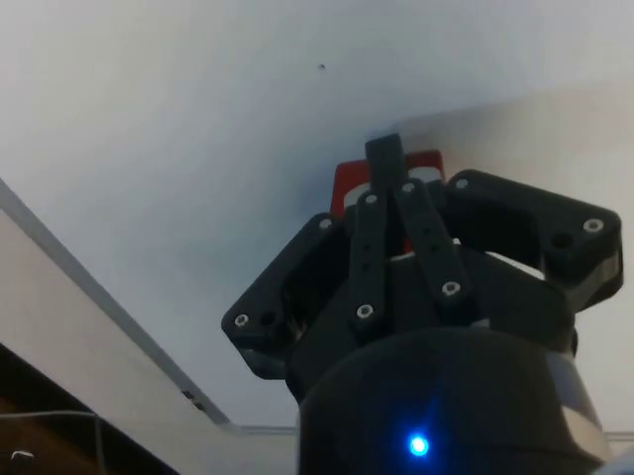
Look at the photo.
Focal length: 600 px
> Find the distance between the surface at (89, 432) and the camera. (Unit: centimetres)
87.4 cm
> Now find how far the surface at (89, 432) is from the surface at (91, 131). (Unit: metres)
0.697 m
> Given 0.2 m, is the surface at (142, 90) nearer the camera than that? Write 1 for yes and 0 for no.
0
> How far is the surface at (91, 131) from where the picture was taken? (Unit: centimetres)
29.6 cm
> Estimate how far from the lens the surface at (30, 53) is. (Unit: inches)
10.4 in
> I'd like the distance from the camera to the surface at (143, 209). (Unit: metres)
0.339 m
